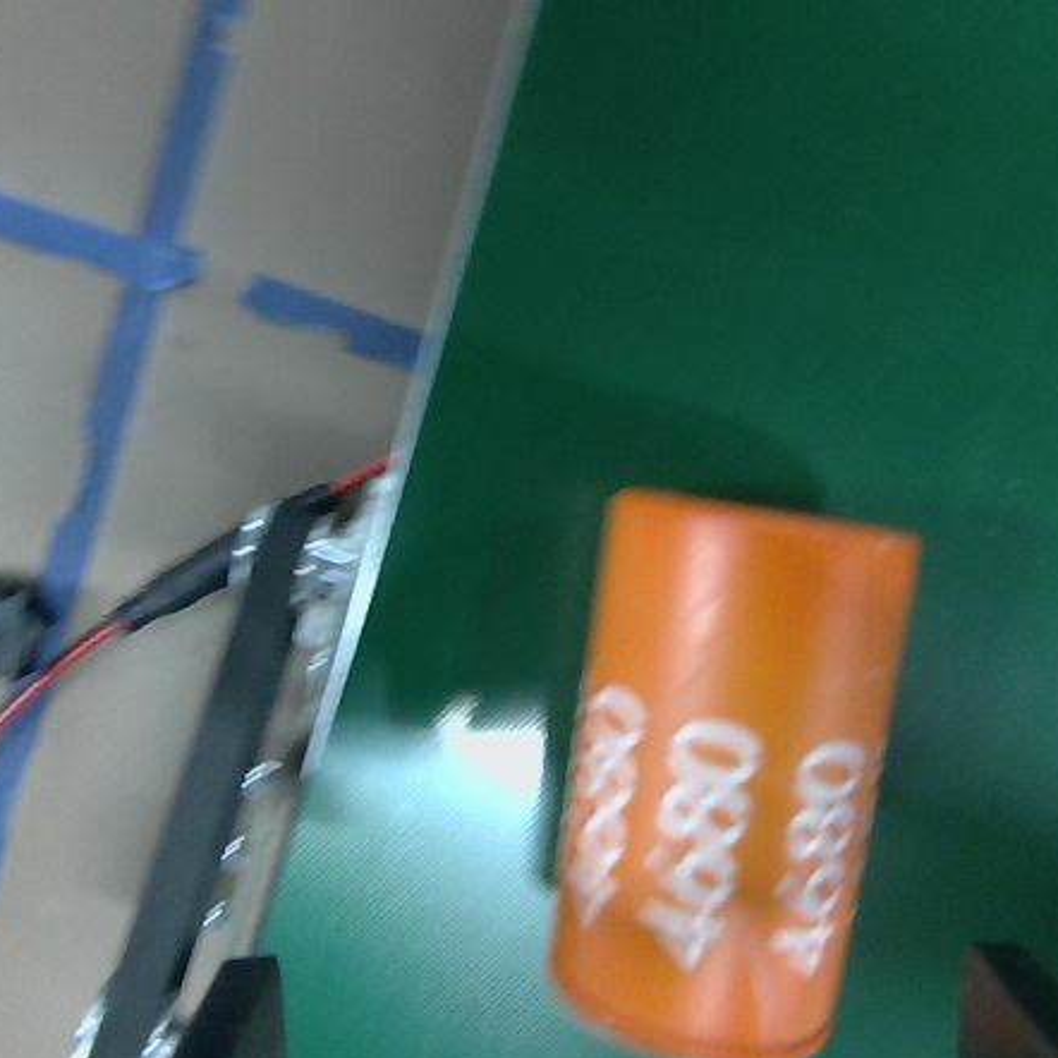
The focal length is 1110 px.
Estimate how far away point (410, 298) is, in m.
0.256
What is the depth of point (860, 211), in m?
0.184
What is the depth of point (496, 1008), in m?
0.204
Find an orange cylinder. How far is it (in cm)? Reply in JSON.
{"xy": [750, 623], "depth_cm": 16.1}
